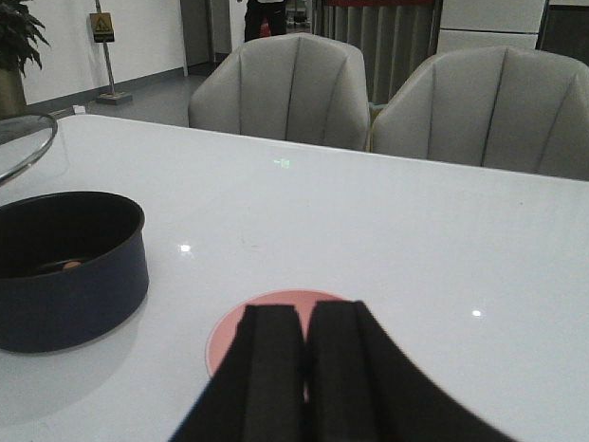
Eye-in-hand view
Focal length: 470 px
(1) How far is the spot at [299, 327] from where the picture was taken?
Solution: approximately 0.102 m
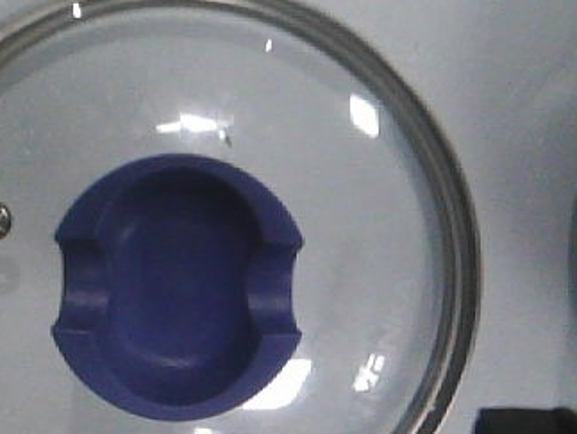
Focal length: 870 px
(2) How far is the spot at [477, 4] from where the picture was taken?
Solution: approximately 0.267 m
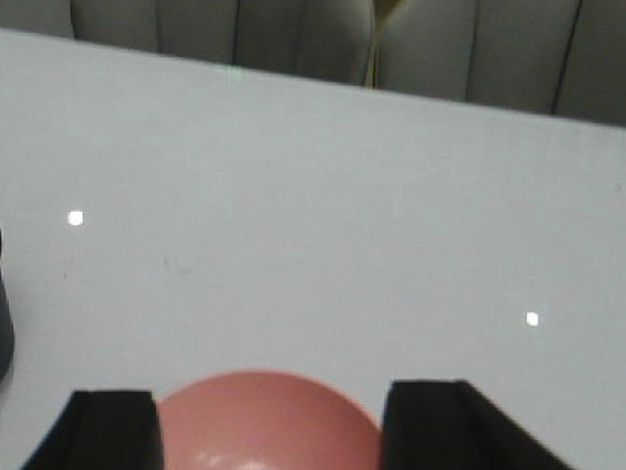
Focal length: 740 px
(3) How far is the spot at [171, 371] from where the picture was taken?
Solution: approximately 0.470 m
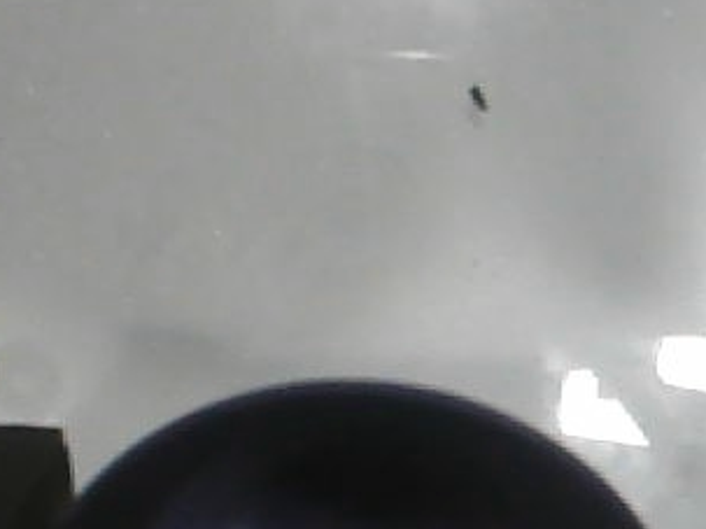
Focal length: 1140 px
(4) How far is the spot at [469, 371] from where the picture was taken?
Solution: approximately 0.155 m
